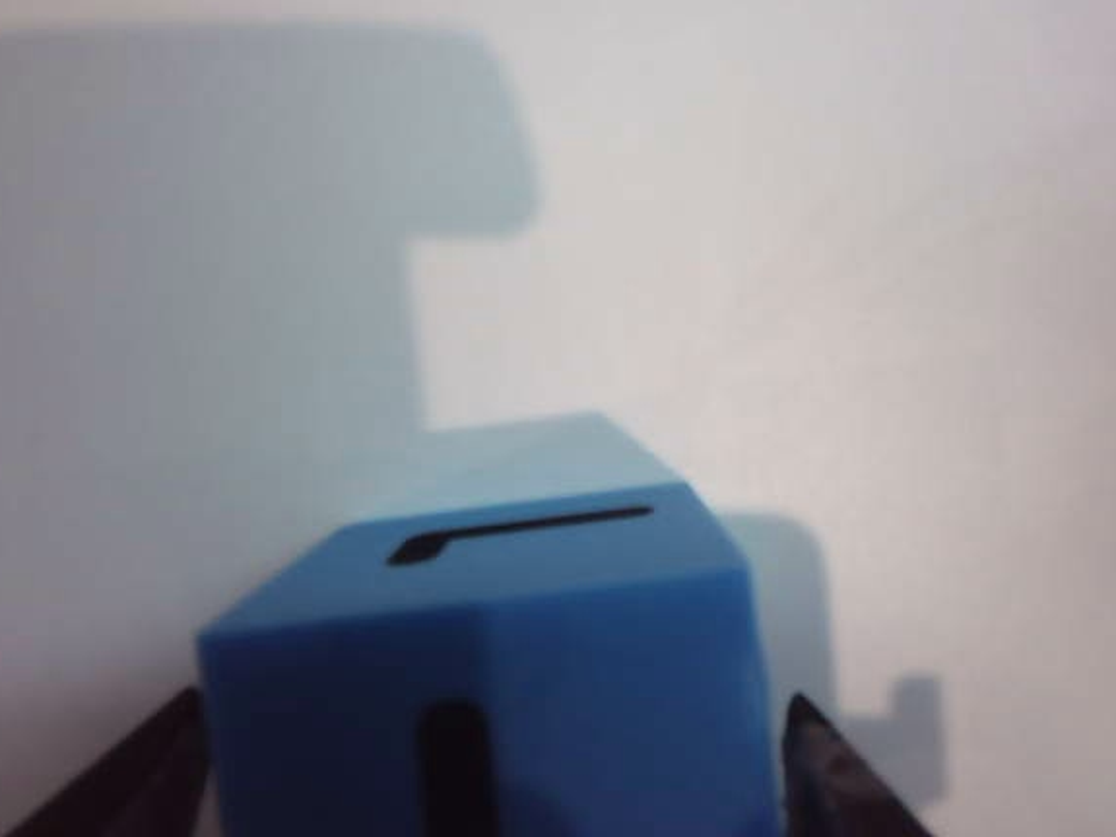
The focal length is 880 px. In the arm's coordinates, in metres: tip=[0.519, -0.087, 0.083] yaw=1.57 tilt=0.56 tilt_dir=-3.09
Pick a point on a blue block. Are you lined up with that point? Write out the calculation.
Blue block: pixel (536, 667)
Going straight down, the gripper lands at: (491, 726)
Error right in the image ~ 0.006 m
Error up in the image ~ 0.011 m
Image right, in the arm's axes = (cos(yaw), sin(yaw)) = (cos(1.57), sin(1.57)) = (0.001, 1.000)
Image up, in the arm's axes = (-sin(yaw), cos(yaw)) = (-1.000, 0.001)
Move = error right * image right + error up * image up = 0.006 * (0.001, 1.000) + 0.011 * (-1.000, 0.001) = (-0.011, 0.006) m
Goal = tip + move = (0.519, -0.087) + (-0.011, 0.006) = (0.508, -0.081) m
Length of the move = sqrt((-0.011)**2 + 0.006**2) = 0.013 m
Lined up (within 0.02 m)? 0.013 < 0.02, so yes
